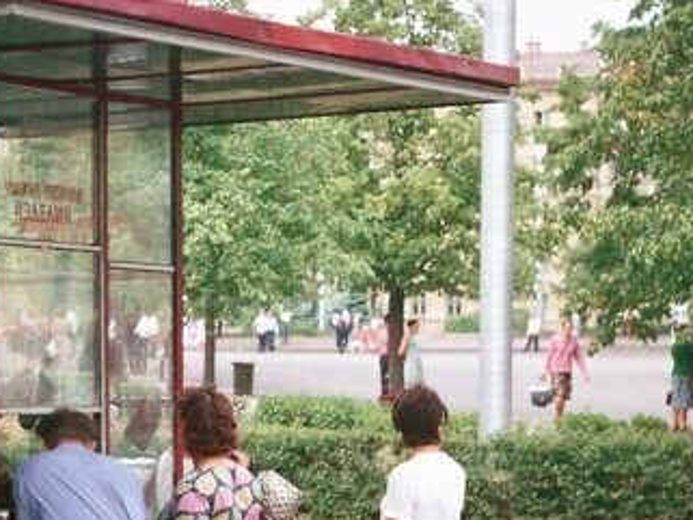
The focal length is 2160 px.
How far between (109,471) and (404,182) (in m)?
37.6

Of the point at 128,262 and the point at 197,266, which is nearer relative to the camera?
the point at 128,262

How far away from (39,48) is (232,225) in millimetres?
32985

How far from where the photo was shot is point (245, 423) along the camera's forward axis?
82.6 ft

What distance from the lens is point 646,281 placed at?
23133 millimetres

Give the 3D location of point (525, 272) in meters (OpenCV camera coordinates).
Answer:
(3.45, 0.25, 41.78)

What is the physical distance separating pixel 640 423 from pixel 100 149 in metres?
14.8

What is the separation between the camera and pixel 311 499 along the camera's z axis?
20.7 m

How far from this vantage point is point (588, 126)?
24.5 m

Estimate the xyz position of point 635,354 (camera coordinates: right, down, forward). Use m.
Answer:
(9.59, 3.16, 71.87)

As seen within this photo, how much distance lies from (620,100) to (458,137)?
2173 centimetres

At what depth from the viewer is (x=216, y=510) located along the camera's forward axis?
774 cm

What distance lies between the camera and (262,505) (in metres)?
8.01

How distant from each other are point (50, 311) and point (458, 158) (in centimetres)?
3704

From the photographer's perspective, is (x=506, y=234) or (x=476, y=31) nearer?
(x=506, y=234)

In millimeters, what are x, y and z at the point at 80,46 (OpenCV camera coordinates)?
(-954, -767, 7767)

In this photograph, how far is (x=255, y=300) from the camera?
4141 cm

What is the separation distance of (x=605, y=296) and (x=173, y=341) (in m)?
14.7

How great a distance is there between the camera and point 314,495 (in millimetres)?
20685

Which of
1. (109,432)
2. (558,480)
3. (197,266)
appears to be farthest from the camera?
(197,266)

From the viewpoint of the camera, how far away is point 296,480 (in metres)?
20.6

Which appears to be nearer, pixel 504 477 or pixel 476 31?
pixel 504 477

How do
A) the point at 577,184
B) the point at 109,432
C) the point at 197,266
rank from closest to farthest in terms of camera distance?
the point at 109,432, the point at 577,184, the point at 197,266
